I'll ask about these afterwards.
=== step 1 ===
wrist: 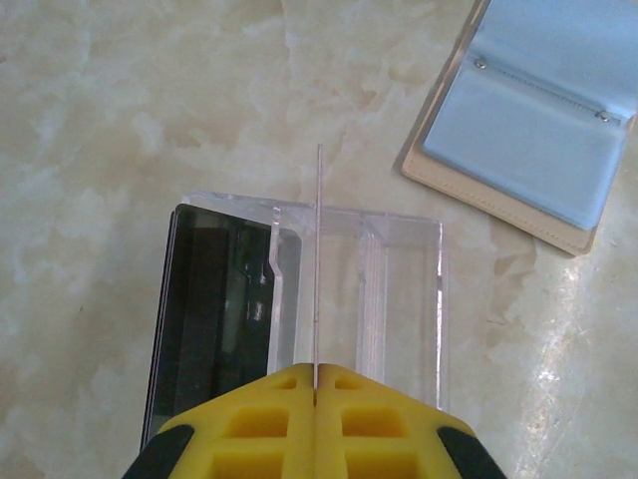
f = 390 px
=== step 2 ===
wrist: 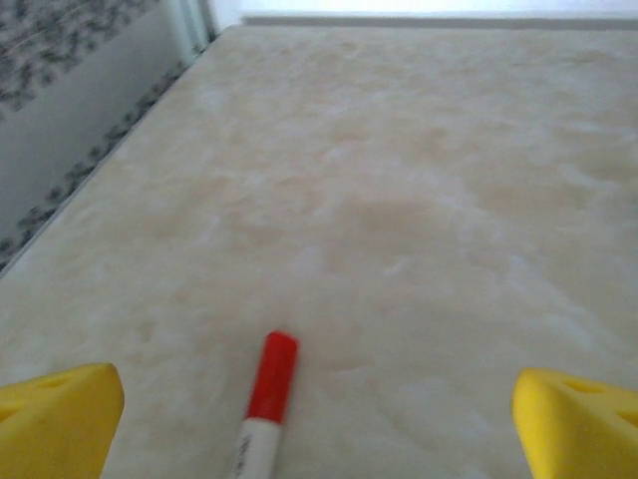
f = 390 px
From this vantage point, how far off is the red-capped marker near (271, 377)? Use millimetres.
165 millimetres
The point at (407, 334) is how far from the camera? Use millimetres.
187 millimetres
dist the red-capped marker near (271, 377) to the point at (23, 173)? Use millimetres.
273 millimetres
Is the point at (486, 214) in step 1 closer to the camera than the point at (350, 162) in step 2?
yes
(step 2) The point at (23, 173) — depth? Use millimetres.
302 millimetres
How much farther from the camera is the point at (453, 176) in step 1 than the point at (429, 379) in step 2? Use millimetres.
35 millimetres
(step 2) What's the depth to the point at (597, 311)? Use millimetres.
185 millimetres
